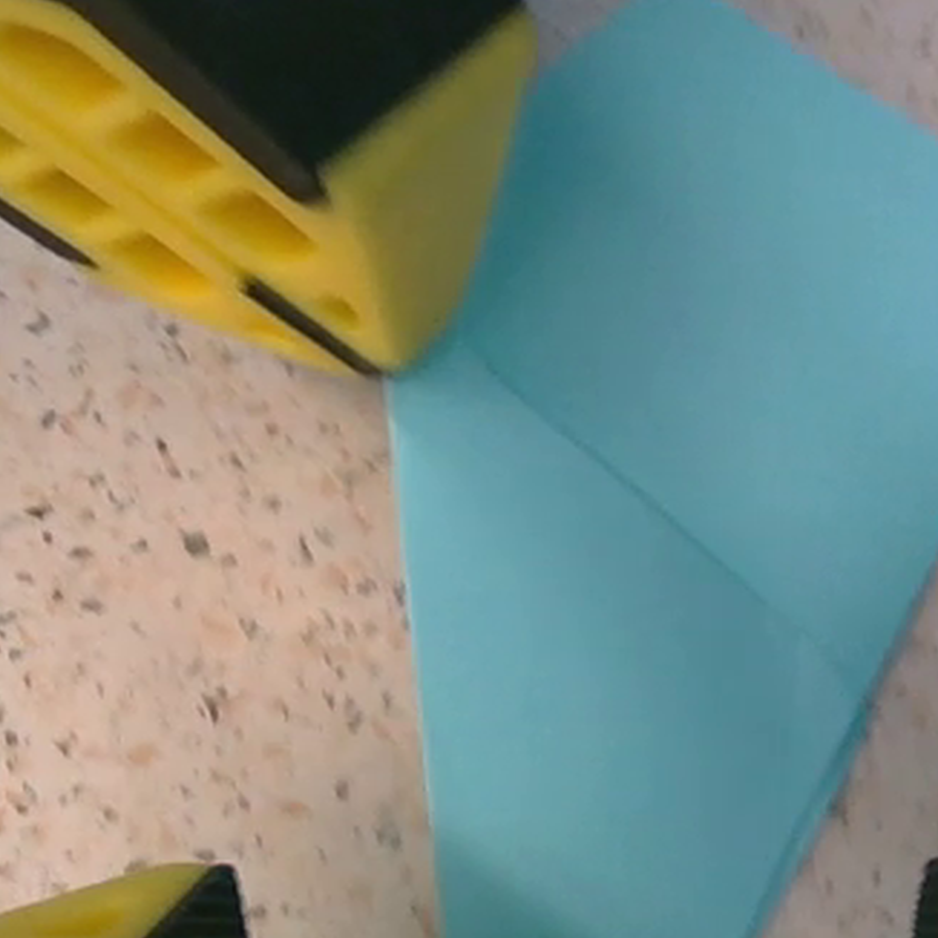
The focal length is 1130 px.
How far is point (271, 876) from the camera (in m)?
0.14
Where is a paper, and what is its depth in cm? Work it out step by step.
Location: (697, 433)
Edge pixels: (400, 492), (863, 711)
Size in pixels = sqrt((863 - 400)^2 + (711 - 492)^2) = 512 px
Real size ≈ 7.5 cm
Depth = focal length * real size / size in pixels = 1130 * 7.5 / 512 = 16.6 cm
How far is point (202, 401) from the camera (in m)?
0.17
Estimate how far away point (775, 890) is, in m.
0.15
